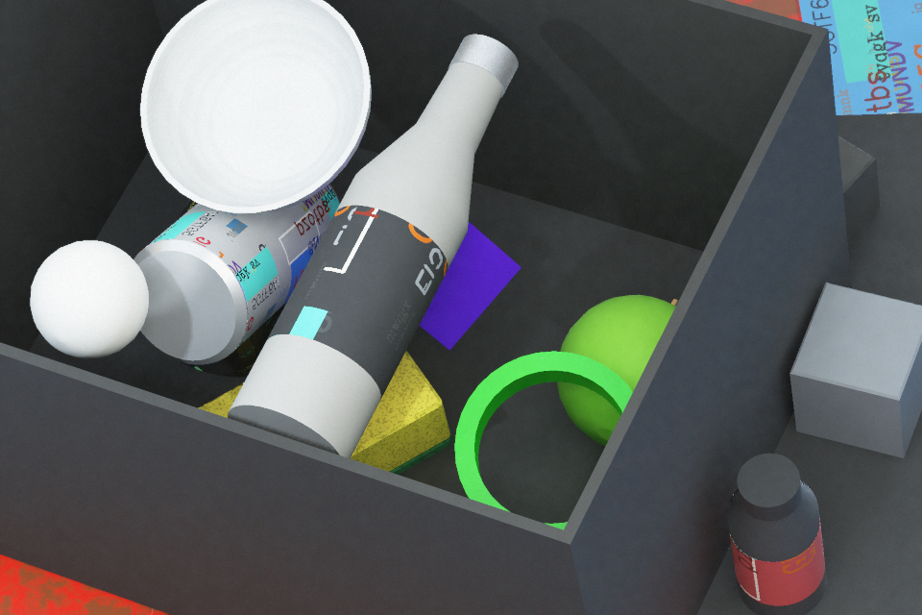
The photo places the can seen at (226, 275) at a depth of 184 centimetres.
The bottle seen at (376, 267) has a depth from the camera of 179 centimetres.
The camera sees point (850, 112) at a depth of 281 centimetres.
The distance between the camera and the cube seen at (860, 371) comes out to 190 centimetres.
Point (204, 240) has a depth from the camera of 185 centimetres.
